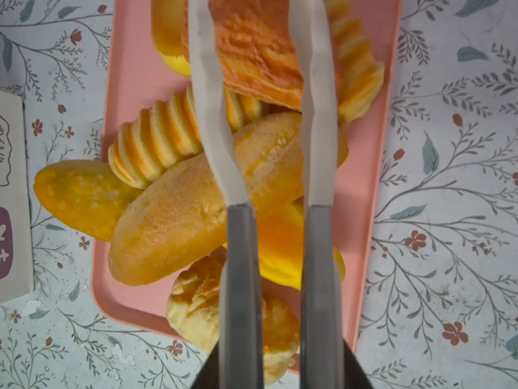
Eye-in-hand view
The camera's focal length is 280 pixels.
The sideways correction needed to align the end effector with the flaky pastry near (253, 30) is 1.5 centimeters to the left.
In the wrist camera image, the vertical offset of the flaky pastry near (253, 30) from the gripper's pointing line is 9.3 centimeters up.
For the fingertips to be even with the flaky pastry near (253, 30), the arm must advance 12.5 centimeters.
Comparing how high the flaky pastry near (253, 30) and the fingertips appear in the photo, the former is higher.
